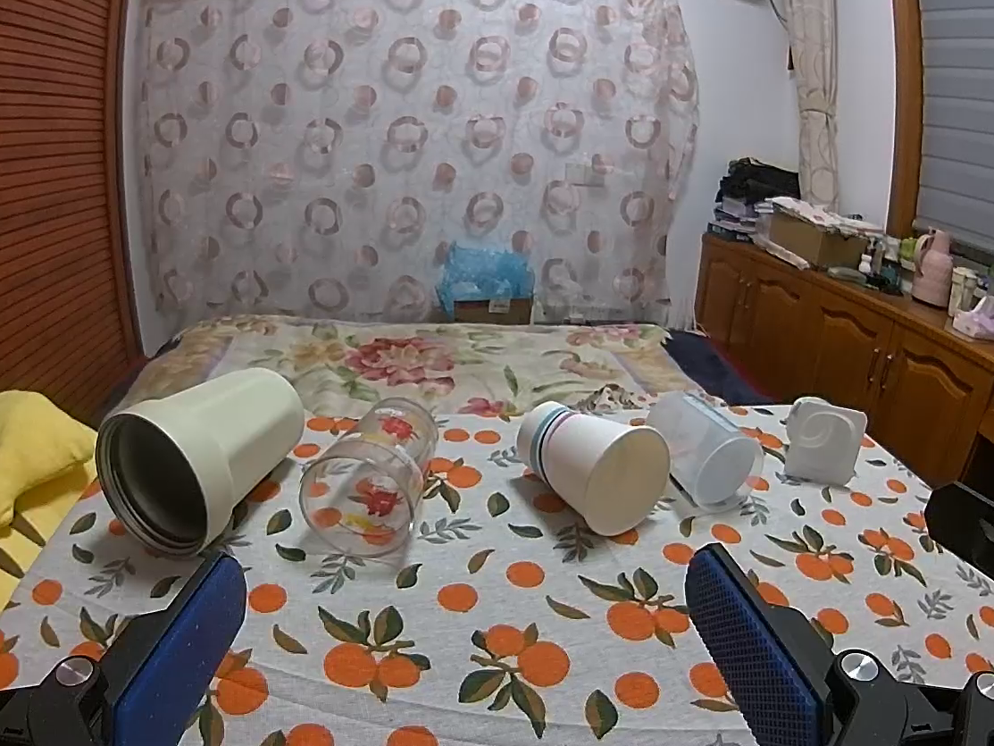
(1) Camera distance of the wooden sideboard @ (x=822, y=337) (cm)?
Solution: roughly 151.3 cm
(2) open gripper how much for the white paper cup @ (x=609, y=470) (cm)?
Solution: roughly 5.8 cm
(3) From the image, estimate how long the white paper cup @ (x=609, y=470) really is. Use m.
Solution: roughly 0.099 m
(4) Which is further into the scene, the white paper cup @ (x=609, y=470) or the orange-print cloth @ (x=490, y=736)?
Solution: the white paper cup
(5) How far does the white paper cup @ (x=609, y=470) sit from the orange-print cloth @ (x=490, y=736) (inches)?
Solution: roughly 6.4 in
